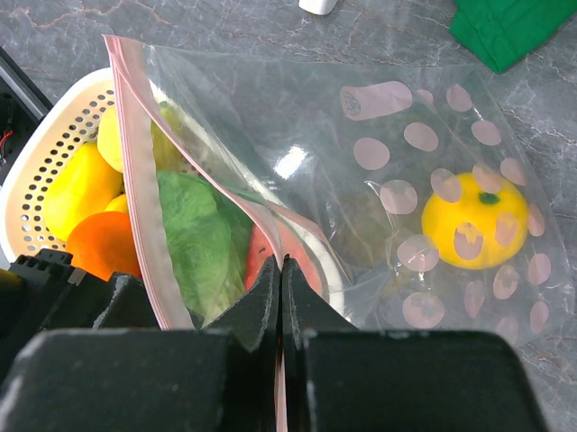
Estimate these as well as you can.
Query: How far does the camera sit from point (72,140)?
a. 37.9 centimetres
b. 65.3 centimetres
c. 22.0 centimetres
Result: a
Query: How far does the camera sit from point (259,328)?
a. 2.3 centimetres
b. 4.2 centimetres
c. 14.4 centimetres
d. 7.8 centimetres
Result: d
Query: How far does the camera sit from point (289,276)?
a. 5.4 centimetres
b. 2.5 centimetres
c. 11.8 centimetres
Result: c
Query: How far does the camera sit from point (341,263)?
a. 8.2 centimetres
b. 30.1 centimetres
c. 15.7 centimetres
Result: b
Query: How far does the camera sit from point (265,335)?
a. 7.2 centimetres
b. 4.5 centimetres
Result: a
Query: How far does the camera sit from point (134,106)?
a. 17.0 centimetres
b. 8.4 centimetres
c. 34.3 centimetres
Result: a
